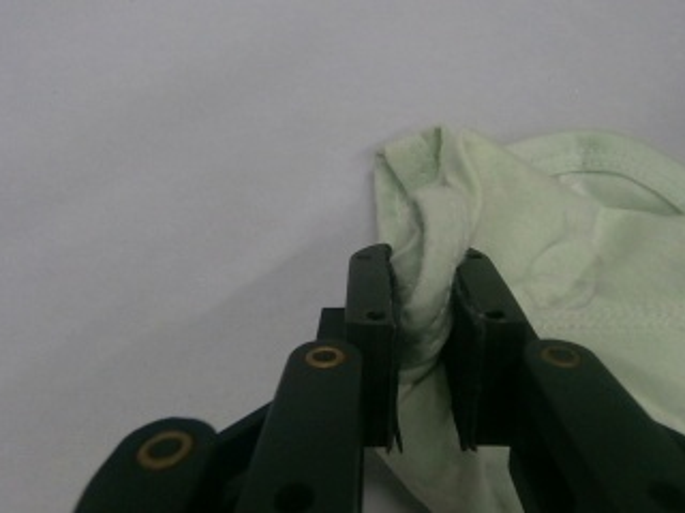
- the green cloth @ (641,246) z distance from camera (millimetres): 93
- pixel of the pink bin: Pink bin not found
